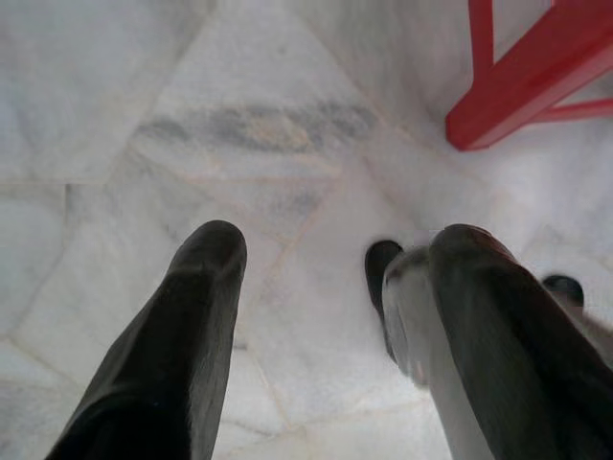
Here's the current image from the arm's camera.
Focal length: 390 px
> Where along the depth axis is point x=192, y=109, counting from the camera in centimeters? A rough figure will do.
64
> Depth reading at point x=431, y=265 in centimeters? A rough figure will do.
10
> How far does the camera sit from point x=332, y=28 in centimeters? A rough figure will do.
62
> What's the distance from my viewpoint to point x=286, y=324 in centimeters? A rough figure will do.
63
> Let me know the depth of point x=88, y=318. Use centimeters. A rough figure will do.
66
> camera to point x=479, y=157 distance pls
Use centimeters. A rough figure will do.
61
